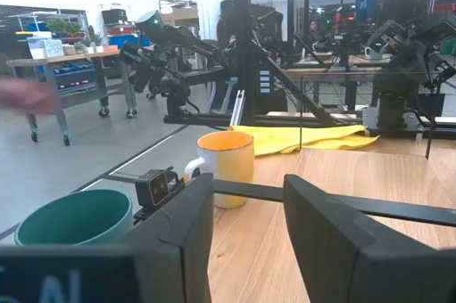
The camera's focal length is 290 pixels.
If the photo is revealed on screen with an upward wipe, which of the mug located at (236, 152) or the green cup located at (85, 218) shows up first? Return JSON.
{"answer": "the green cup"}

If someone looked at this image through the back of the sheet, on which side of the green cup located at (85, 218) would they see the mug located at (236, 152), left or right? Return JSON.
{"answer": "left"}

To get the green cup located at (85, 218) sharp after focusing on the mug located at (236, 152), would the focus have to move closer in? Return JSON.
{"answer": "yes"}

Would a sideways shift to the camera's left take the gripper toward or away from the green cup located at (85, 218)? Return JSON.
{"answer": "toward"}

